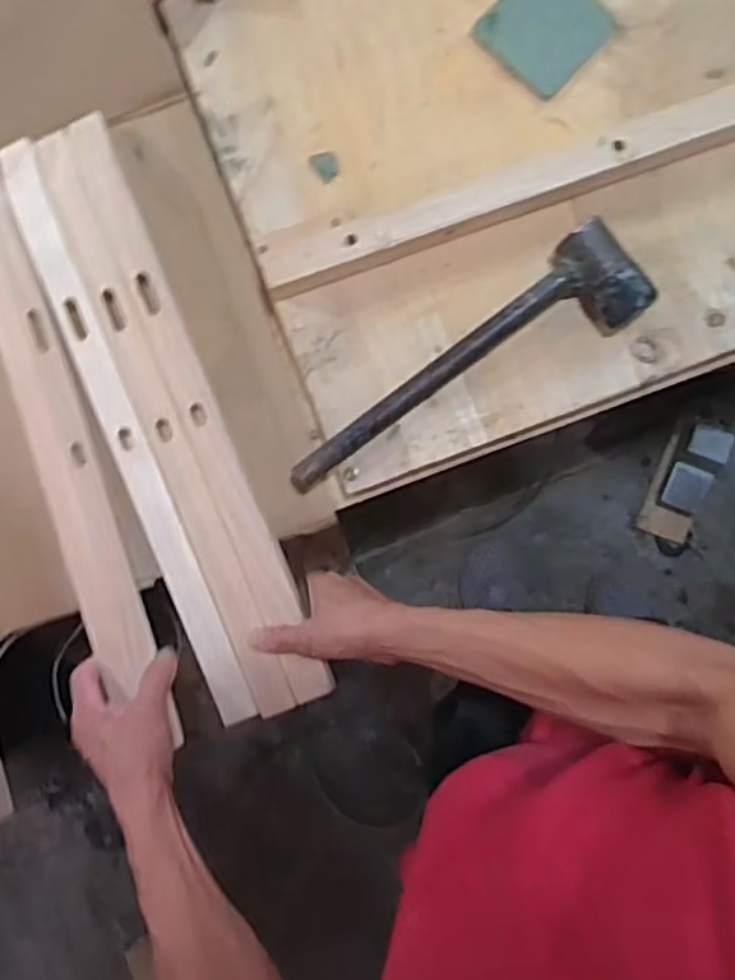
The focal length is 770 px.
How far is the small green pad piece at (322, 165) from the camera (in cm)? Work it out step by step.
Edges: (317, 153), (331, 182)
Physical size ≈ 2.9 cm
Size in the image = √((331 - 317)² + (182 - 153)²) = 32 px
Depth = focal length × physical size / size in the image = 770 × 2.9 / 32 = 69.8 cm
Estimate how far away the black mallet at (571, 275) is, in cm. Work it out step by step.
Edges: (305, 493), (614, 235)
Physical size ≈ 33.8 cm
Size in the image = √((614 - 305)² + (493 - 235)²) = 403 px
Depth = focal length × physical size / size in the image = 770 × 33.8 / 403 = 64.6 cm
